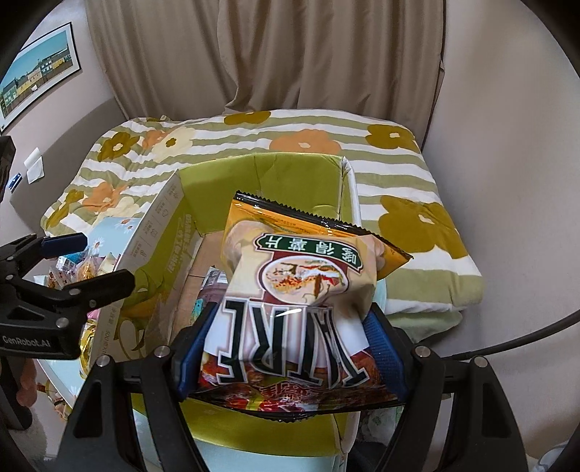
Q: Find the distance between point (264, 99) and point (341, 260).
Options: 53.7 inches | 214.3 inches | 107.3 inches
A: 53.7 inches
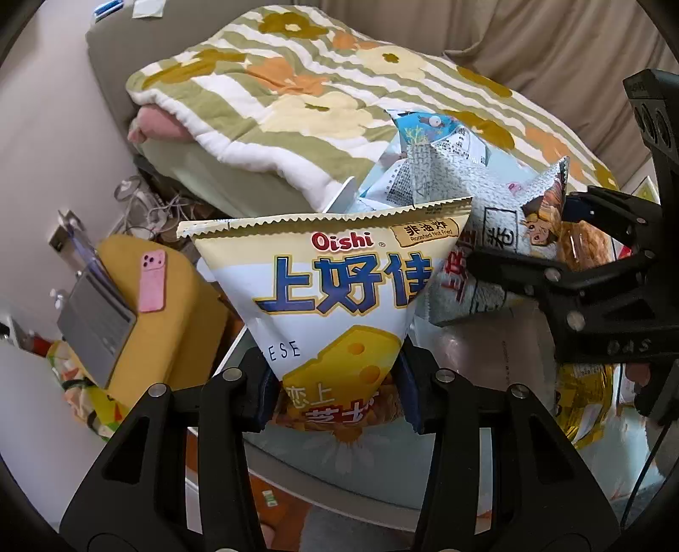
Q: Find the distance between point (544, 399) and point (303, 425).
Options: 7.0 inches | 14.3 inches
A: 7.0 inches
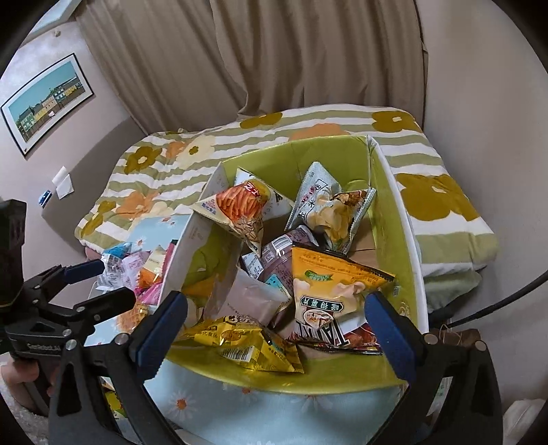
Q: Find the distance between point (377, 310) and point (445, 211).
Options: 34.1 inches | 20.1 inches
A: 20.1 inches
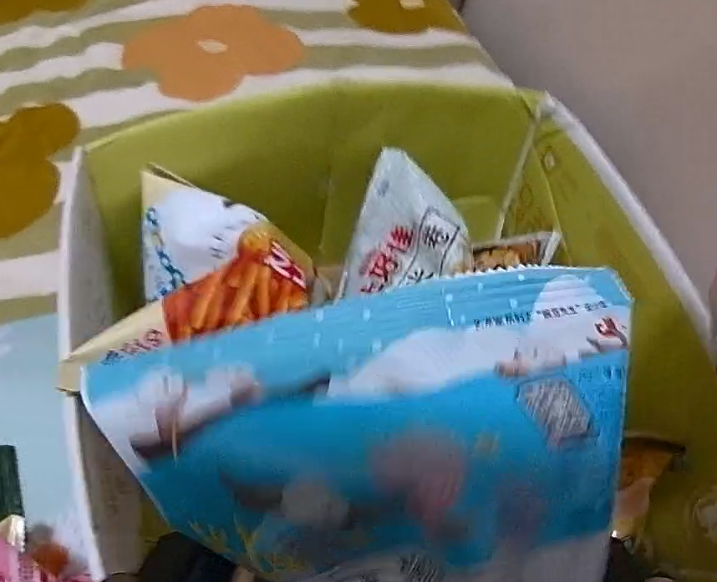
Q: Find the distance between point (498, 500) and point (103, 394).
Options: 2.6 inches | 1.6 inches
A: 2.6 inches
